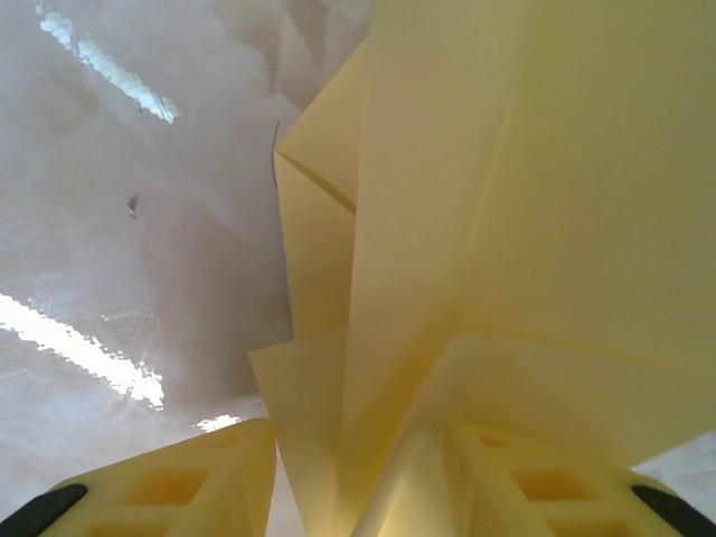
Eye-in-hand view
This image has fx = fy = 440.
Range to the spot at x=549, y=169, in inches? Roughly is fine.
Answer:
About 3 in.
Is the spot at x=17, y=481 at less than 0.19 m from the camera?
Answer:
yep
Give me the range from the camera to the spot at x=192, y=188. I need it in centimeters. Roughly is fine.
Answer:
Depth: 9 cm.
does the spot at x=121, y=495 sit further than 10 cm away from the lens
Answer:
nope
